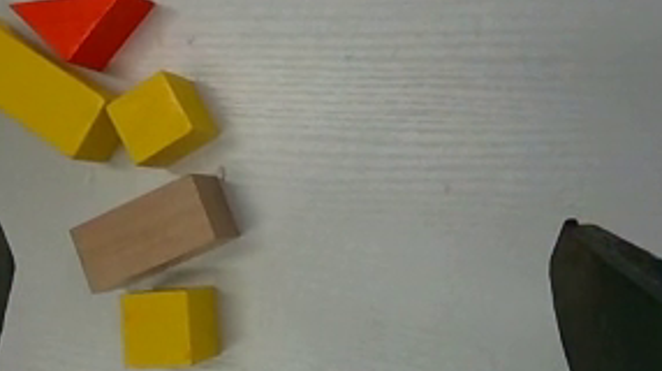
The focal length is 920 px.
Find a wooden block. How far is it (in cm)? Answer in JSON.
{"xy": [181, 221], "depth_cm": 30.5}
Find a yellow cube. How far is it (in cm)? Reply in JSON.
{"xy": [172, 325], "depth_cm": 30.1}
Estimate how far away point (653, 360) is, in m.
0.11
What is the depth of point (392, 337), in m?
0.30
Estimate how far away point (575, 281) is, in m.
0.14
